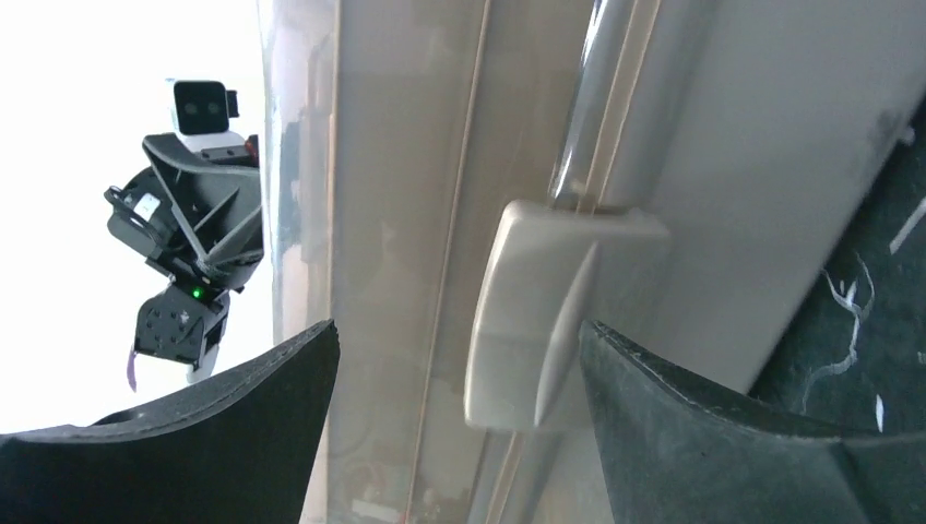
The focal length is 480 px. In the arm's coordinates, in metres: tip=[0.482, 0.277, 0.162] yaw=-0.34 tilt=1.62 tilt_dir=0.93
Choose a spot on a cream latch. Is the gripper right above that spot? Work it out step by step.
Cream latch: at (546, 317)
Spot straight below the gripper: (868, 379)
Error right in the picture: about 0.004 m
Error up in the picture: about 0.006 m
Picture right, in the arm's axes = (cos(yaw), sin(yaw)) = (cos(-0.34), sin(-0.34)) = (0.943, -0.333)
Picture up, in the arm's axes = (-sin(yaw), cos(yaw)) = (0.333, 0.943)
Move = error right * picture right + error up * picture up = 0.004 * (0.943, -0.333) + 0.006 * (0.333, 0.943) = (0.006, 0.004) m
New position = tip + move = (0.482, 0.277) + (0.006, 0.004) = (0.488, 0.281) m
Distance to move = sqrt(0.006^2 + 0.004^2) = 0.007 m
Lined up (within 0.02 m)? 0.007 < 0.02, so yes
